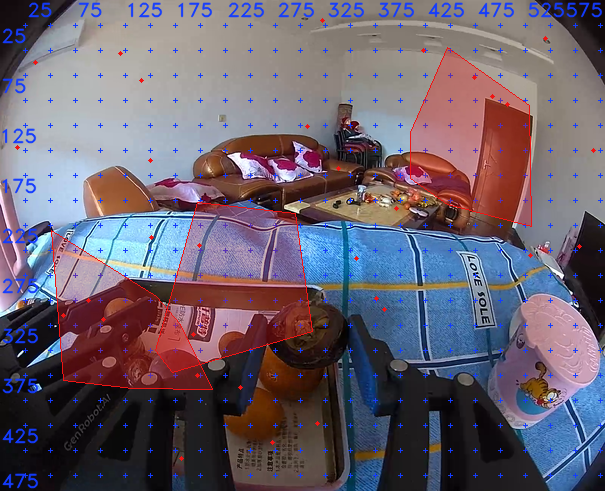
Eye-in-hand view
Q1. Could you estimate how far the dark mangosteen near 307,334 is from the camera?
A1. Around 0.11 meters.

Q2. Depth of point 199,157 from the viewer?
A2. Around 2.19 meters.

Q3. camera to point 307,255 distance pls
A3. 0.24 meters or so.

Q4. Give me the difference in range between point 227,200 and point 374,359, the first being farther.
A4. Roughly 1.66 meters farther from the camera.

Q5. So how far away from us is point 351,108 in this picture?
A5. Roughly 3.63 meters from the viewpoint.

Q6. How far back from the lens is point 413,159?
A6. 3.10 meters, roughly.

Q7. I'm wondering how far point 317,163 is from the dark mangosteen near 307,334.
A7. It's about 3.04 meters.

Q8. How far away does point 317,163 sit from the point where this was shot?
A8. I'd estimate 2.85 meters.

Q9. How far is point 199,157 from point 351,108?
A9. ~3.04 meters

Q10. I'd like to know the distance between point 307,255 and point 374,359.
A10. 0.17 meters

